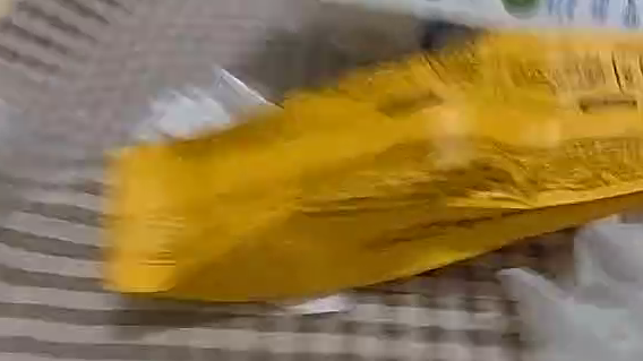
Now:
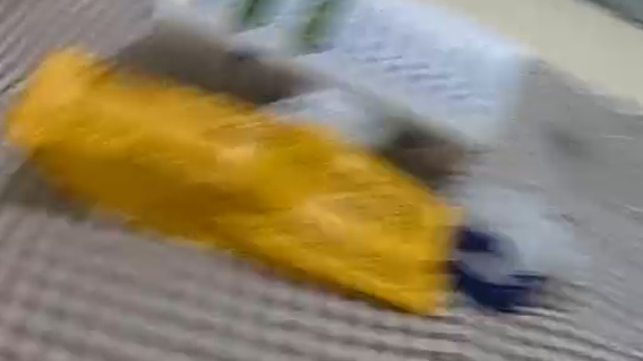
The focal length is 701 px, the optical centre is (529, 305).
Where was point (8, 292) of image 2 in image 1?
out of view
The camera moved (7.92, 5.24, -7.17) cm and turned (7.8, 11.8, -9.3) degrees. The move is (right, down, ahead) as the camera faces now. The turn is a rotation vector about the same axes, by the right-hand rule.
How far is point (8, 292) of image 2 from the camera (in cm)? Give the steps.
Same point in image 1: out of view, so can't triangulate
Estimated depth ≈ 20.0 cm
